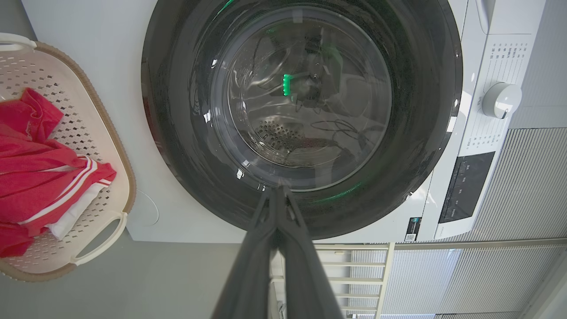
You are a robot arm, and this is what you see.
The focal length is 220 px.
At a 8 cm opening, is the control dial too wide for the gripper fingers? Answer: No
What 3D move in camera directions (left/right, up/down, forward/back) takes the control dial at <502, 98> to the position of the basket at <48, 73>? No need to be exact. Answer: Left 63 cm; up 4 cm; forward 1 cm
